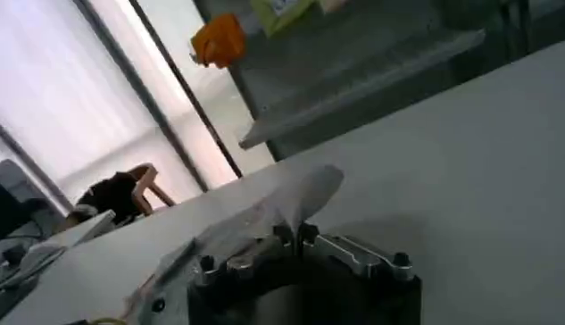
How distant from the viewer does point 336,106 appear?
105.3 cm

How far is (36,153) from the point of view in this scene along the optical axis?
2255mm

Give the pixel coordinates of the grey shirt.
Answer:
[266, 212]

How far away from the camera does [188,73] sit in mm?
1725

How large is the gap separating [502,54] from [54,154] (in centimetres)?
275.1

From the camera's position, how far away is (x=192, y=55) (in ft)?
3.630

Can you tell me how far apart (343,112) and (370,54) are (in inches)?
11.07

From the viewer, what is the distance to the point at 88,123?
2.054 metres

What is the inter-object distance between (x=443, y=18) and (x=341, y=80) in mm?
470

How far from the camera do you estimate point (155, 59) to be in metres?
1.746

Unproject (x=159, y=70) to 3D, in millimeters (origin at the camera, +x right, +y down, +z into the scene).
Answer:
(-731, -547, 1769)

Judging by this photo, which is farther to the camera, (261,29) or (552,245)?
(261,29)

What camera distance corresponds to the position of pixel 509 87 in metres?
0.390

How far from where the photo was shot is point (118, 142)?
81.96 inches

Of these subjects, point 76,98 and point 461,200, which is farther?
point 76,98

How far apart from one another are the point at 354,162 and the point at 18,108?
2.602m

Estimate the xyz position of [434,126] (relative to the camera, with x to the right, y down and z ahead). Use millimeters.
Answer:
(209, -50, 403)

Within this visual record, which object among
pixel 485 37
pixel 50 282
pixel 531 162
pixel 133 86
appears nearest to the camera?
pixel 531 162
